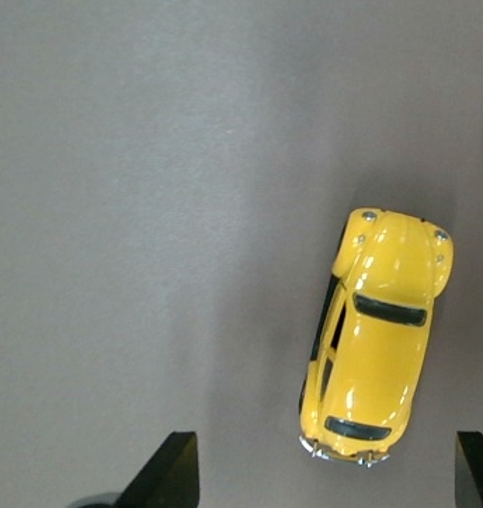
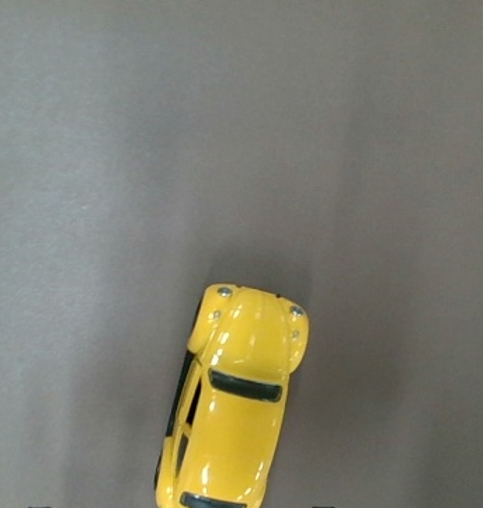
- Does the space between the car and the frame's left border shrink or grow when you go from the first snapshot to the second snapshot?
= shrink
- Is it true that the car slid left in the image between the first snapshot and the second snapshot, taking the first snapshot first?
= yes
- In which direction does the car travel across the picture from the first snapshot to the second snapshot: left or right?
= left
